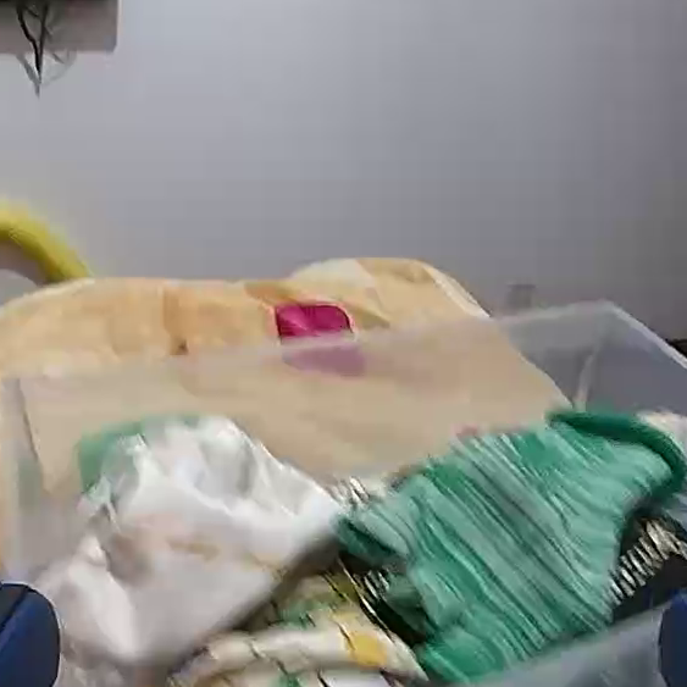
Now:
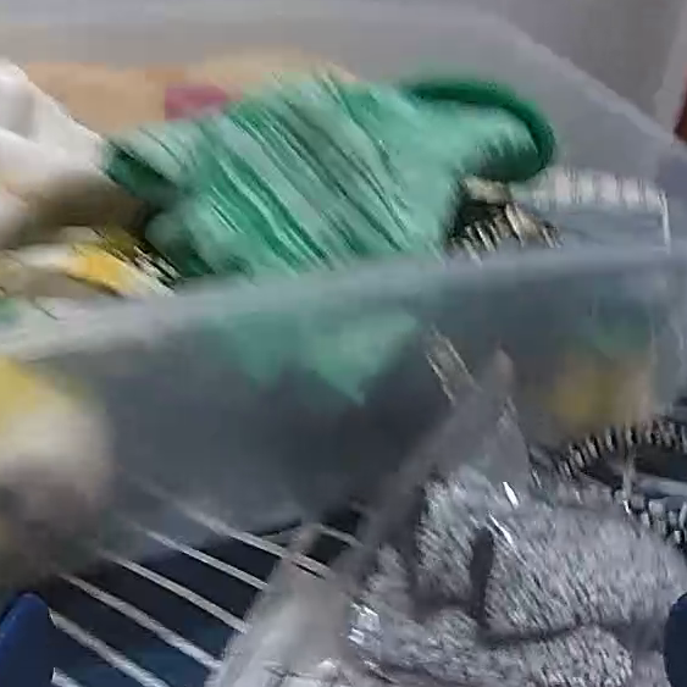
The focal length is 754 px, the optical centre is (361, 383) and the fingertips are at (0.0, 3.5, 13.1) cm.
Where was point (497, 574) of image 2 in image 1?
out of view
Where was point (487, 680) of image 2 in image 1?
out of view
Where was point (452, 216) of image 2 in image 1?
[614, 558]
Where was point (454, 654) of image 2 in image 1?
out of view
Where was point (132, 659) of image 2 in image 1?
out of view
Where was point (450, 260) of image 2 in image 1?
[621, 612]
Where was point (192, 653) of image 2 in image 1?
out of view
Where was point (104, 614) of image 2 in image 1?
out of view
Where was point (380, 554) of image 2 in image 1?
out of view
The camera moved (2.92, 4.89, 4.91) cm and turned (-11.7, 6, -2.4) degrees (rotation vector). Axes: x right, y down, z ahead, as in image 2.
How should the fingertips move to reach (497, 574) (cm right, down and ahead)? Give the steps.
Match in image 1: out of view, so can't triangulate
Depth by eye ≈ 14.1 cm
Right of the camera = (x - centre x) · depth / focal length = (497 - 361) · 14.1 / 754 = 2.5 cm
Down from the camera = (y - centre y) · depth / focal length = (574 - 383) · 14.1 / 754 = 3.6 cm
From the fingertips = (right, down, depth) - fingertips = (2.5, 3.6, 14.1) - (0.0, 3.5, 13.1) = (2.5, 0.1, 1.0) cm
Between the fingers? maybe
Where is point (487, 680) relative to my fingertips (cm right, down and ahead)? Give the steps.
Match in image 1: out of view, so can't triangulate
Depth by eye ≈ 13.9 cm
Right of the camera ≈ 2.5 cm
Down from the camera ≈ 5.9 cm
From the fingertips = (right, down, depth) - fingertips = (2.5, 5.9, 13.9) - (0.0, 3.5, 13.1) = (2.5, 2.4, 0.8) cm
Between the fingers? no
